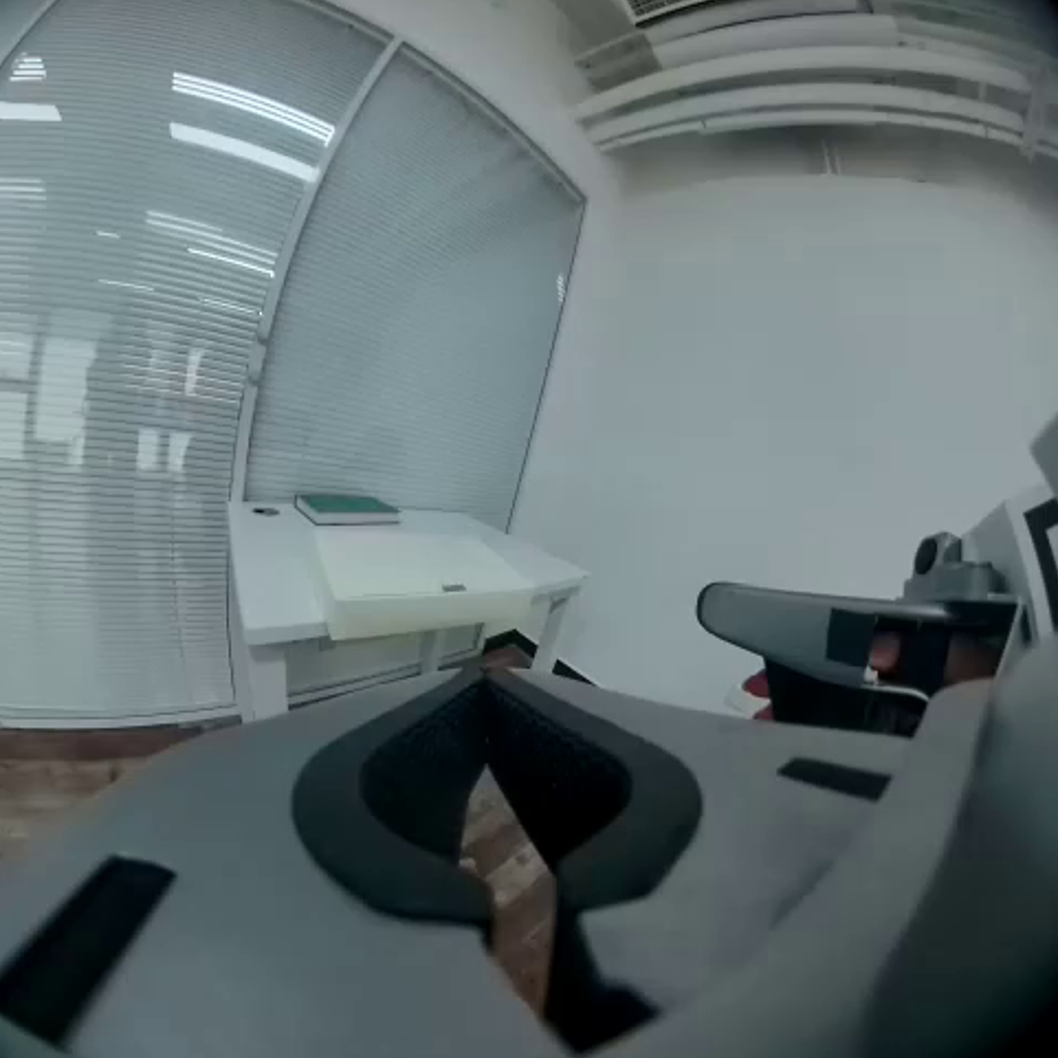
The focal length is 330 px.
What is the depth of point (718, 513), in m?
1.032
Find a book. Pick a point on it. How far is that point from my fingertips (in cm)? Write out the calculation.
Where the fingertips would meet: pixel (509, 659), depth ~ 11.0 cm
Book: pixel (317, 507), depth ~ 80.5 cm
Ahead = object depth - fingertip depth = 80.5 - 11.0 = 69.5 cm
Right of the fingertips ~ -44.3 cm
Down from the fingertips ~ -5.4 cm
Straight-line distance = sqrt(ahead**2 + right**2 + down**2) = sqrt(69.5**2 + (-44.3)**2 + (-5.4)**2) = 82.6 cm
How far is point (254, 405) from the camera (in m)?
0.730
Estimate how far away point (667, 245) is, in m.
1.065
